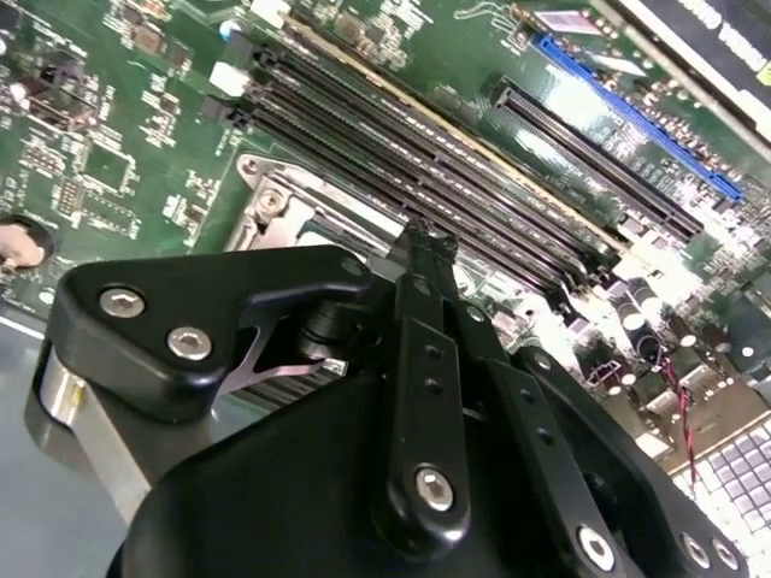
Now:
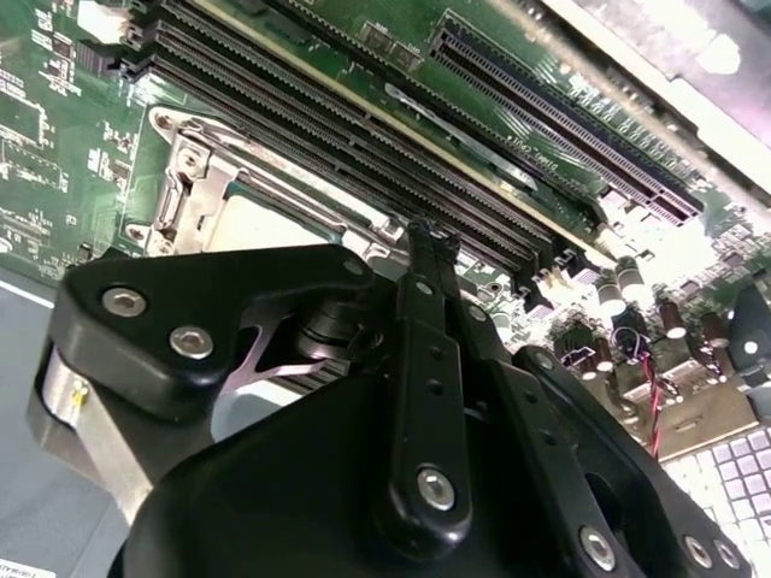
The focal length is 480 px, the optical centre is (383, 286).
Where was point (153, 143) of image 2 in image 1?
[233, 188]
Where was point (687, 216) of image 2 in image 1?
[692, 233]
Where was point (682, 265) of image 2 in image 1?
[685, 283]
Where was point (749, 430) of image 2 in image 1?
[763, 420]
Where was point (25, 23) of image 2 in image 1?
[139, 85]
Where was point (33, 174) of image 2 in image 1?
[105, 221]
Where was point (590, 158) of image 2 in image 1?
[615, 186]
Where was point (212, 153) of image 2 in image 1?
[292, 194]
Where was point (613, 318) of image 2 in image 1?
[633, 333]
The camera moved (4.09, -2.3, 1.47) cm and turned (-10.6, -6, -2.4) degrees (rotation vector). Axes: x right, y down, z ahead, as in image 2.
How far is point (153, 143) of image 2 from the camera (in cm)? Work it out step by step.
Same point in image 1: (233, 188)
Lens distortion: small
Corrected for the turn = (233, 188) rotated by (10.6, 6, 2.4) degrees = (286, 89)
Disparity in x = 286 - 153 = 133 px
Pixels from centre = 286 - 383 = -97 px
Depth = (focal length * move right - pixels from centre * move ahead) / disparity = (480 * 4.09 - (-97) * 1.47) / 133 = (1963.2 - (-142.59)) / 133 = 2105.79 / 133 = 15.8 cm
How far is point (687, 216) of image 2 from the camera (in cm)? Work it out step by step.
Same point in image 1: (692, 233)
Lens distortion: small
Corrected for the turn = (692, 233) rotated by (10.6, 6, 2.4) degrees = (787, 148)
Disparity in x = 787 - 687 = 100 px
Pixels from centre = 787 - 383 = 404 px
Depth = (focal length * move right - pixels from centre * move ahead) / disparity = (480 * 4.09 - 404 * 1.47) / 100 = (1963.2 - 593.88) / 100 = 1369.32 / 100 = 13.7 cm
